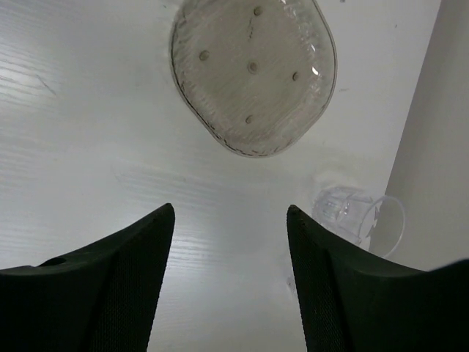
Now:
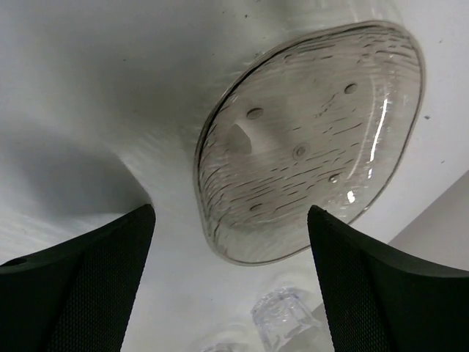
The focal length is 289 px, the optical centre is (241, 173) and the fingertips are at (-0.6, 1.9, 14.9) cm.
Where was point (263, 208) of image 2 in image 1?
[256, 119]
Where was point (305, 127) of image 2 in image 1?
[245, 49]
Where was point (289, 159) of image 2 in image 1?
[250, 75]
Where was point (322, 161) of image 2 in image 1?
[277, 67]
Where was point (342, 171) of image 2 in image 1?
[298, 68]
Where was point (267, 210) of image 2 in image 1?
[260, 120]
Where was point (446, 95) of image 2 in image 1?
out of view
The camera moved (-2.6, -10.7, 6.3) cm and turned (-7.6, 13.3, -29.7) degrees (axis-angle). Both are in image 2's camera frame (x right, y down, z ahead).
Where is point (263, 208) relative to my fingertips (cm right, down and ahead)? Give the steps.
In image 1: (256, 119)
Lens distortion: small
With the camera's turn undone = (256, 119) rotated by (7.6, -13.3, 29.7) degrees = (227, 77)
Parallax in y = 77 - 208 = -131 px
Pixels from centre = 77 - 173 = -96 px
Depth = (focal length * move down - pixels from centre * move ahead) / parallax = (289 * (-10.7) - (-96) * 6.3) / (-131) = (-3092.3 - (-604.8)) / (-131) = -2487.5 / (-131) = 19.0 cm
Right of the camera = (x - centre x) * depth / focal length = (263 - 241) * 19.0 / 289 = 1.4 cm
Down from the camera = (y - centre y) * depth / focal length = (208 - 173) * 19.0 / 289 = 2.3 cm
Offset = (right, down, depth) - fingertips = (1.4, 2.3, 19.0) - (-0.6, 1.9, 14.9) = (2.0, 0.4, 4.1) cm
If I closed now, would that point be between the fingertips? no
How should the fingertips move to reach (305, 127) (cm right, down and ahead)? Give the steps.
In image 1: (245, 49)
Lens distortion: small
With the camera's turn undone = (245, 49) rotated by (7.6, -13.3, 29.7) degrees = (254, 5)
Parallax in y = 5 - 127 = -122 px
Pixels from centre = 5 - 173 = -168 px
Depth = (focal length * move down - pixels from centre * move ahead) / parallax = (289 * (-10.7) - (-168) * 6.3) / (-122) = (-3092.3 - (-1058.4)) / (-122) = -2033.9 / (-122) = 16.7 cm
Right of the camera = (x - centre x) * depth / focal length = (305 - 241) * 16.7 / 289 = 3.7 cm
Down from the camera = (y - centre y) * depth / focal length = (127 - 173) * 16.7 / 289 = -2.7 cm
Offset = (right, down, depth) - fingertips = (3.7, -2.7, 16.7) - (-0.6, 1.9, 14.9) = (4.3, -4.6, 1.8) cm
If I closed now, would that point be between the fingertips? no
